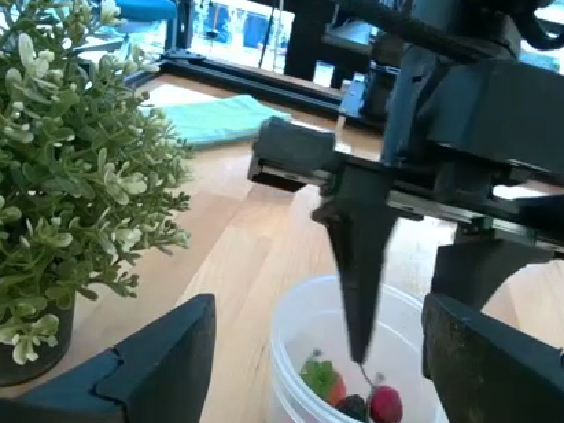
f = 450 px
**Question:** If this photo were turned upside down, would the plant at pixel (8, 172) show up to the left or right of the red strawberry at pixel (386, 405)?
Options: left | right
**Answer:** right

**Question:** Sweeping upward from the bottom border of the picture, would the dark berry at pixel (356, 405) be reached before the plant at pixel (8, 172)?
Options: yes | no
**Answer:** yes

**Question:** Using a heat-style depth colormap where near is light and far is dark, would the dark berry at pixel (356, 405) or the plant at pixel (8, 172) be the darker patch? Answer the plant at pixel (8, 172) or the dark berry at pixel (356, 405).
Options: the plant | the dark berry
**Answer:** the dark berry

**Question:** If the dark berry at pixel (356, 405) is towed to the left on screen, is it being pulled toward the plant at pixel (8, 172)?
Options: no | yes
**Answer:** yes

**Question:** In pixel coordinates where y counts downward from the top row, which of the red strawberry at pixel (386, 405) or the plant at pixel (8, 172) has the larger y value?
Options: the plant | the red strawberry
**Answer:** the red strawberry

